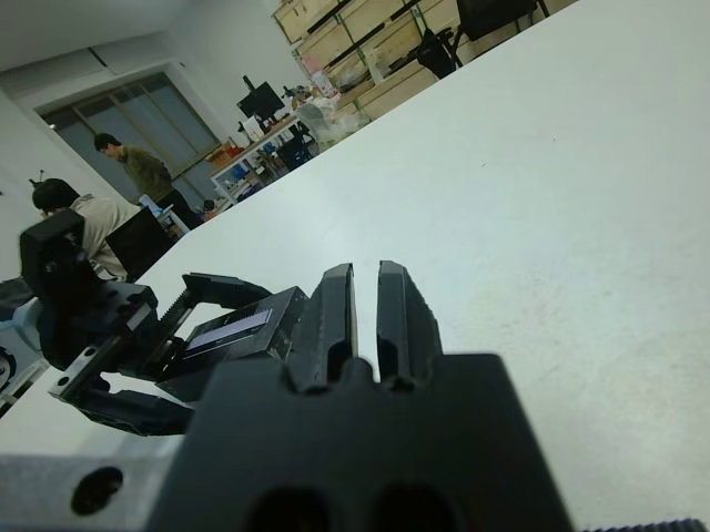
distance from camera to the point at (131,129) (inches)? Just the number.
152.2
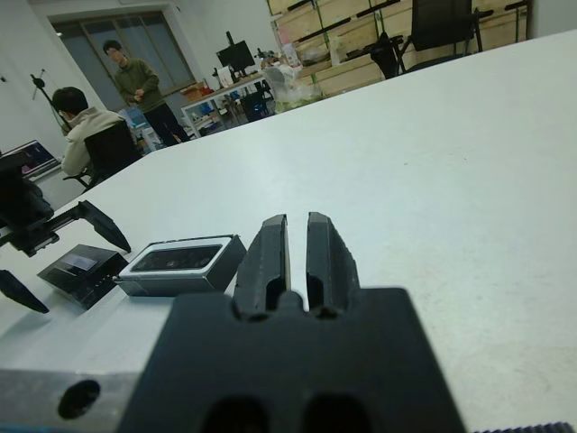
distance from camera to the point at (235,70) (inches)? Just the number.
134.7
